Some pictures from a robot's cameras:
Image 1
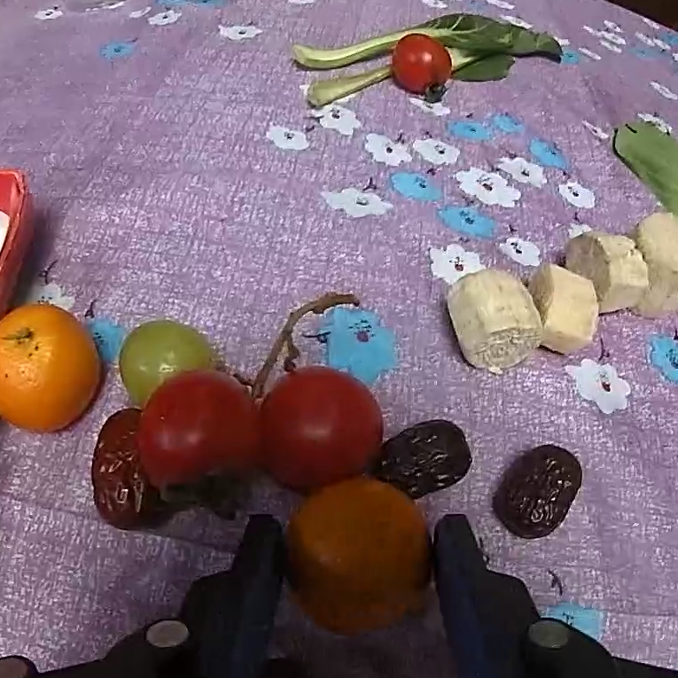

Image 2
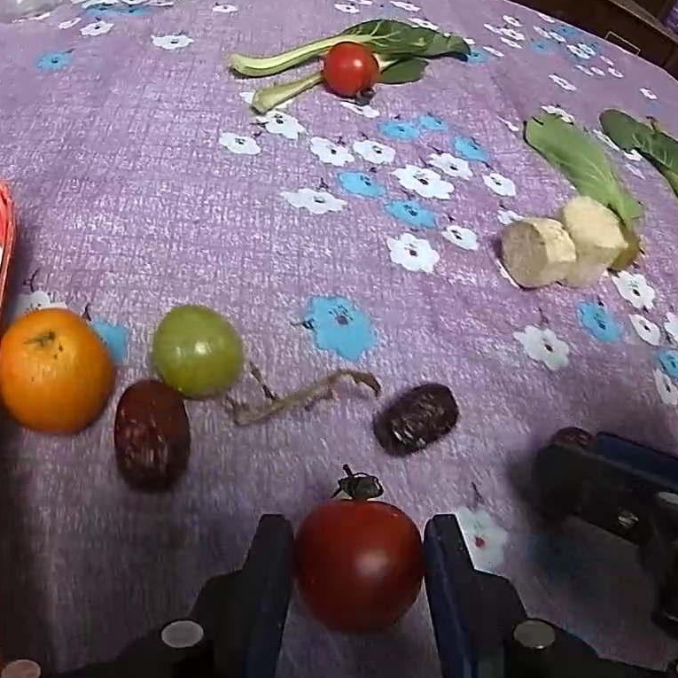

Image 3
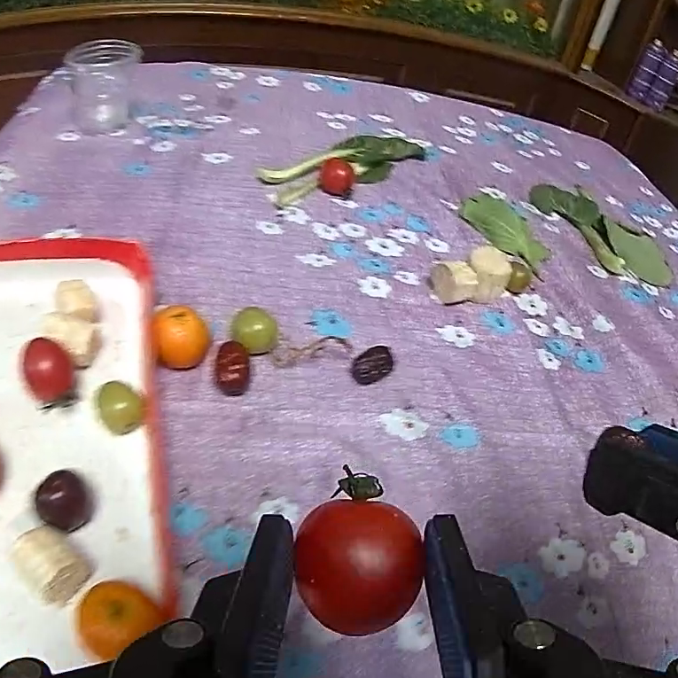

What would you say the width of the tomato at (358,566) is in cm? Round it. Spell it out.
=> three centimetres
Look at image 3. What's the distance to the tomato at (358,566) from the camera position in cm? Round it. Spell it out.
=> eleven centimetres
